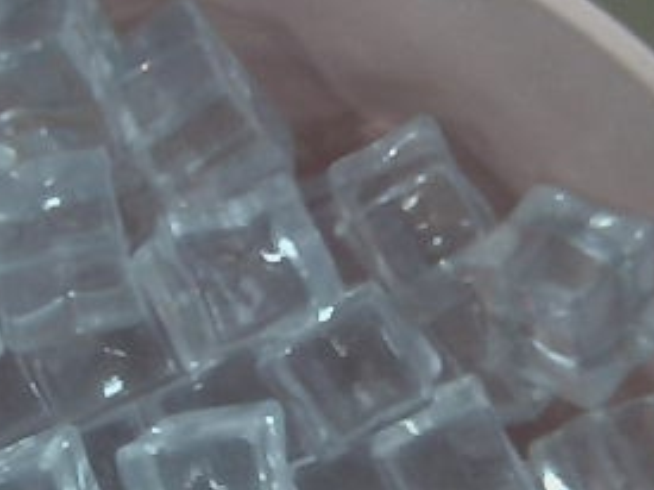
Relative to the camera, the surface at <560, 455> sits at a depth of 6.8 in.
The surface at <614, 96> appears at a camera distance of 5.9 in.
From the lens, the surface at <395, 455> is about 6.8 in away.
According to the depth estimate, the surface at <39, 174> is 6.4 in from the camera.
